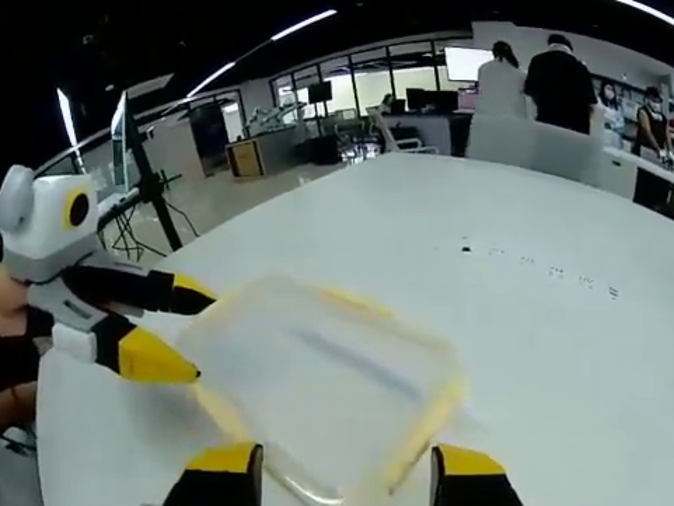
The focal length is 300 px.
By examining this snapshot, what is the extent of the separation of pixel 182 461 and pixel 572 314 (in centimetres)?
38.2

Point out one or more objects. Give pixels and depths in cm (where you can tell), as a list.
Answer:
- container [320,373]
- stand [152,184]: 71.9 cm

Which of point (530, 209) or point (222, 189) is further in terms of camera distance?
point (222, 189)

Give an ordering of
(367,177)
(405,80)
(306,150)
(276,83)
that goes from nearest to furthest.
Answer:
(367,177), (405,80), (306,150), (276,83)

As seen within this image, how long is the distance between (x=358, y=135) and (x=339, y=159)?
1.871 feet

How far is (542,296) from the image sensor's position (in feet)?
0.850

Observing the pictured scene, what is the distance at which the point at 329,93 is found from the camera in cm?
412.3

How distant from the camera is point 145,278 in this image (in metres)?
0.200

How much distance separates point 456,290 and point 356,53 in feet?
17.415

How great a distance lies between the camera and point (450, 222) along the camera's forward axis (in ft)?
1.447

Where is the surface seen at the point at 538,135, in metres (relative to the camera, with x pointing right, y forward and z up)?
(0.582, 0.675, 0.378)

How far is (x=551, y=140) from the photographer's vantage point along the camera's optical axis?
0.651 metres

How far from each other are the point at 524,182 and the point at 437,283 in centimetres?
50.5

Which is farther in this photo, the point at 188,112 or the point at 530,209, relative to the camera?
the point at 188,112

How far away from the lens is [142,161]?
2.269 ft

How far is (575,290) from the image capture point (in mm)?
257

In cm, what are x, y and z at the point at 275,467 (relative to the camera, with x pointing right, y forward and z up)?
(-3.7, 13.6, -12.3)

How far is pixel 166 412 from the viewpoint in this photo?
0.665 ft
